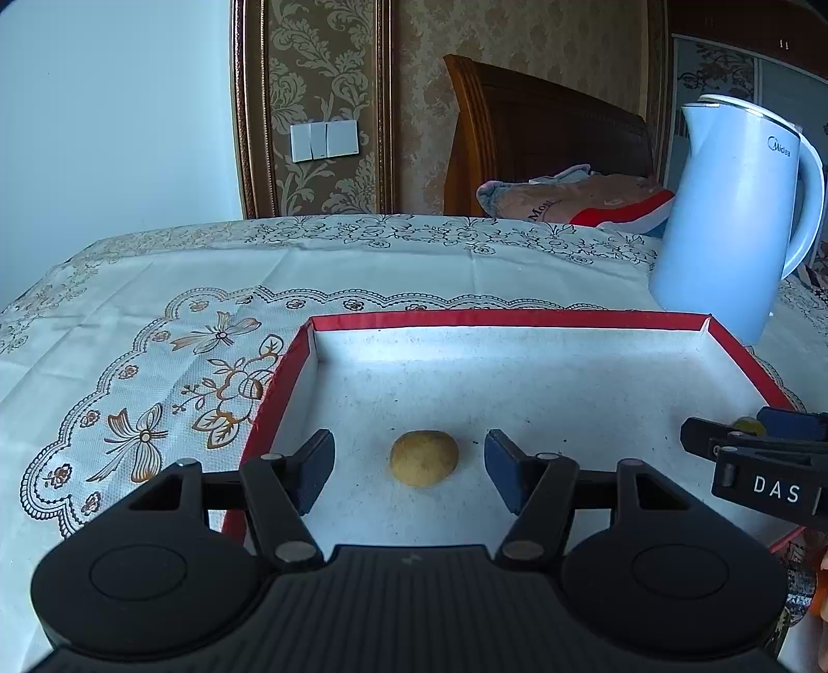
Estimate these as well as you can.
The breadth of the small tan round fruit at (424, 456) is about 1.2 in.
The image puts the small tan round fruit at (424, 456) at a depth of 6.6 in.
A string stretched from the small tan round fruit at (424, 456) to the pale blue kettle at (728, 246) would measure 13.0 in.
